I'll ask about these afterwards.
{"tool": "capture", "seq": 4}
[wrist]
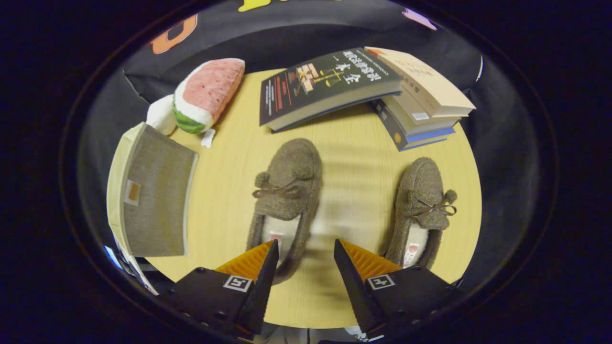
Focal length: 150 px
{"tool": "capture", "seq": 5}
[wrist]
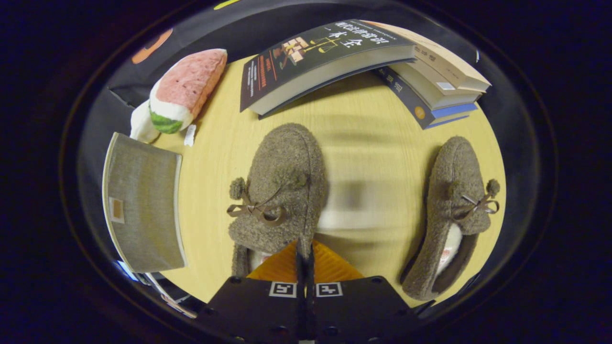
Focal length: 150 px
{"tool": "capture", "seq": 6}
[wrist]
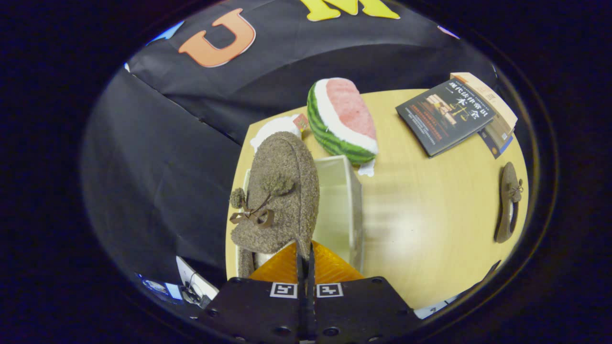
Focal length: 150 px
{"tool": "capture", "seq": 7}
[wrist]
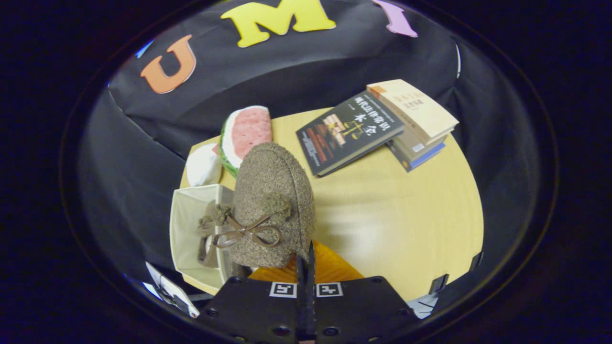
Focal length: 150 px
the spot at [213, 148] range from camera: 44.7 cm
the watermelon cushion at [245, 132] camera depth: 38.3 cm
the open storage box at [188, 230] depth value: 29.8 cm
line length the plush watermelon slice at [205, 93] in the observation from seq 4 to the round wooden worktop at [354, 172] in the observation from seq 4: 36.4 cm
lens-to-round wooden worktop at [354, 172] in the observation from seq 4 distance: 25.6 cm
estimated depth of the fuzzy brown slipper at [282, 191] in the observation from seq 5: 14.5 cm
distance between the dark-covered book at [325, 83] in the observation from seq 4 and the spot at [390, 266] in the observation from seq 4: 29.9 cm
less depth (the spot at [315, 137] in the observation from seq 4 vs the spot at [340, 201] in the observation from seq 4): the spot at [340, 201] in the observation from seq 4
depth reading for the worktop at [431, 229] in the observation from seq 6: 23.4 cm
